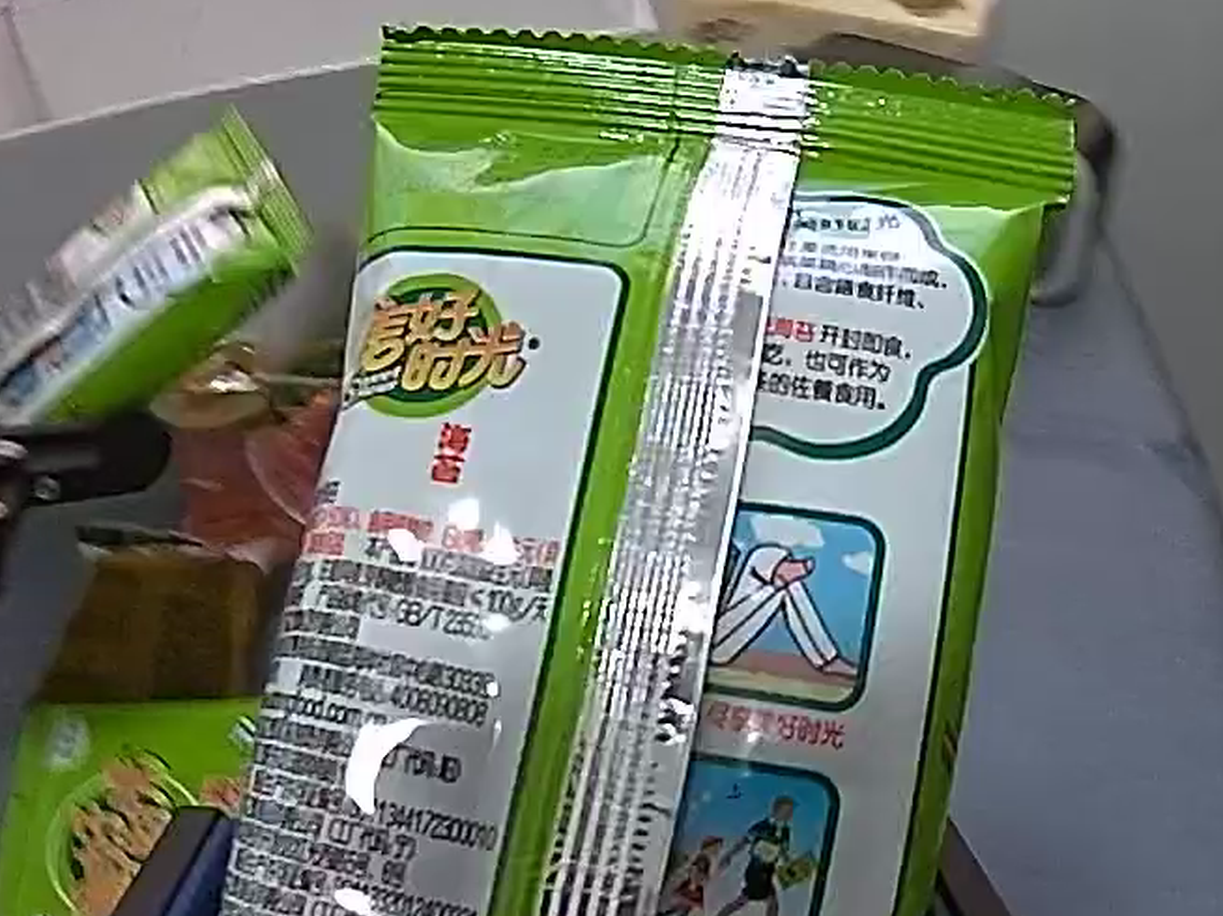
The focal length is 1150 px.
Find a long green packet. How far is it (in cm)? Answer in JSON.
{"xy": [616, 700], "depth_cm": 9.6}
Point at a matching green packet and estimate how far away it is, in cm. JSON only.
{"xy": [96, 784], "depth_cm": 27.7}
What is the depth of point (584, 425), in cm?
10.3
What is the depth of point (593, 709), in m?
0.096
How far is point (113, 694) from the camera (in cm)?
30.0
